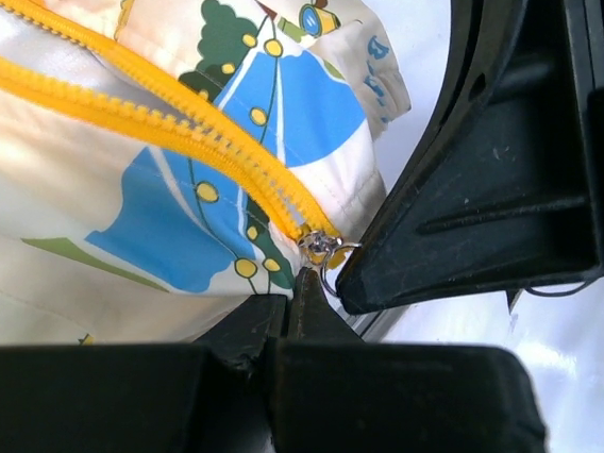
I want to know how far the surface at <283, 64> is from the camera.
approximately 13.8 cm
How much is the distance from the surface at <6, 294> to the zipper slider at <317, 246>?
approximately 12.3 cm
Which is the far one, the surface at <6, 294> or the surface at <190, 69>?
the surface at <6, 294>
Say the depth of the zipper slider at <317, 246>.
approximately 14.0 cm
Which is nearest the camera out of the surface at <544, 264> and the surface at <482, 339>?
the surface at <544, 264>
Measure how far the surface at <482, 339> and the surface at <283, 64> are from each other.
approximately 33.9 cm
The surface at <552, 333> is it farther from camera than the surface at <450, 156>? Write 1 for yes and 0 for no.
1
